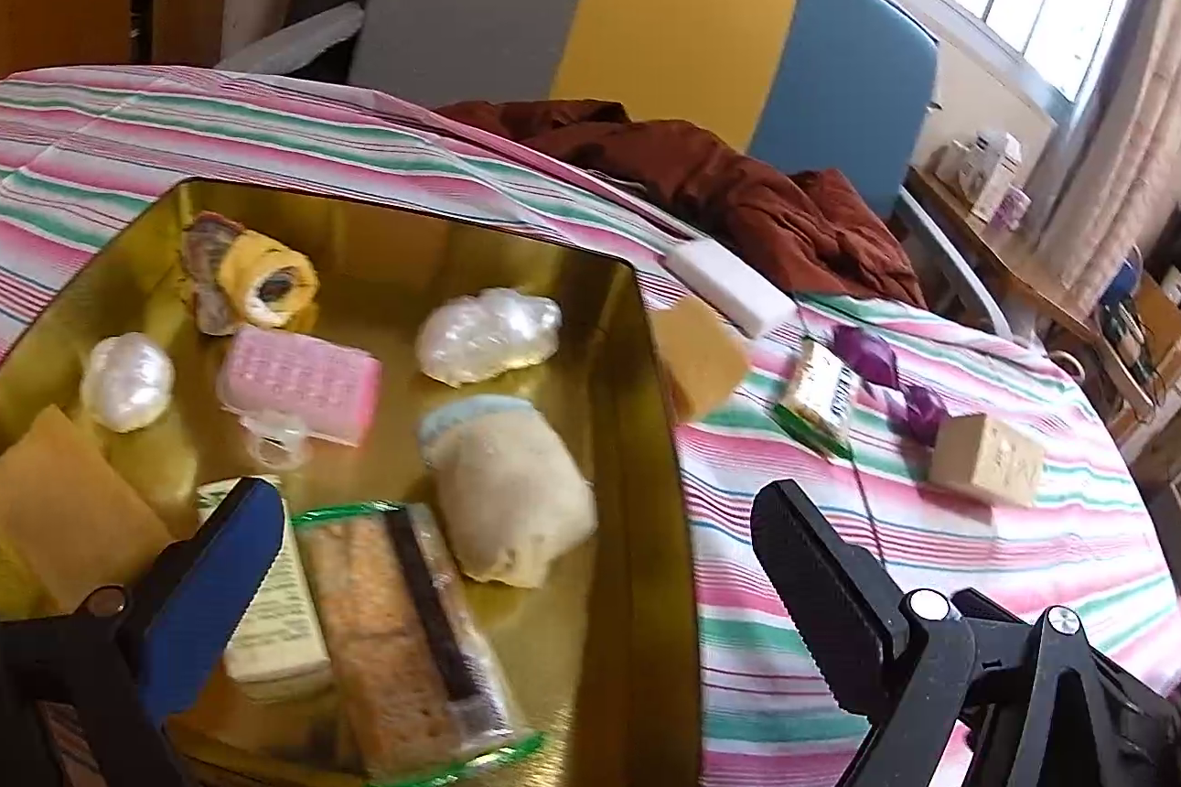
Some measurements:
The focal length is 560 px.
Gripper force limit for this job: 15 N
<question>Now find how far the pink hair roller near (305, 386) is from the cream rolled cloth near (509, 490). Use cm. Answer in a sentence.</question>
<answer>The Euclidean distance from the cream rolled cloth near (509, 490) to the pink hair roller near (305, 386) measures 9.6 centimetres.</answer>
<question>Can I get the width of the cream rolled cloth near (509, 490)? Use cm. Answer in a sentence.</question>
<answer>Edge to edge, the cream rolled cloth near (509, 490) spans 5.6 centimetres.</answer>
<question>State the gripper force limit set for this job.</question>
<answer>15 N</answer>
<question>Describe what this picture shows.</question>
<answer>A black two-fingered gripper reaches over a table with a striped cloth, where a gold container holds assorted small items and a few more lie beside it.</answer>
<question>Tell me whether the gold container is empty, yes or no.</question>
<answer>No, it has several items in it.</answer>
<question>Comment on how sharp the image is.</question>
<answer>The image is somewhat soft and blurry.</answer>
